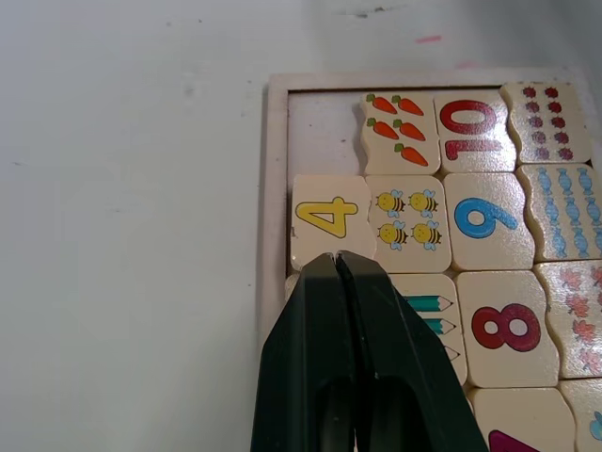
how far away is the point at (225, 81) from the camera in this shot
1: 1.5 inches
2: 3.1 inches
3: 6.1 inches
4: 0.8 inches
3: 6.1 inches
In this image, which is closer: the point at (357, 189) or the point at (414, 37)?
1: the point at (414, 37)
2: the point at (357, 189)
2: the point at (357, 189)
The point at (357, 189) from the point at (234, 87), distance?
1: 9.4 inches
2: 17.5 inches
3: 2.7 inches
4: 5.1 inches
3: 2.7 inches
